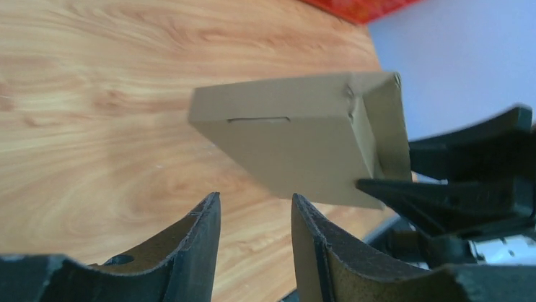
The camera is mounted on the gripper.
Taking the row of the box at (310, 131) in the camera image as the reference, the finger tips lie below it.
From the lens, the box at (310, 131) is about 21.8 centimeters away.
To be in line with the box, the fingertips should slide 3.8 centimeters to the right.
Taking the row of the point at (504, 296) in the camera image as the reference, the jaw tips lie above it.
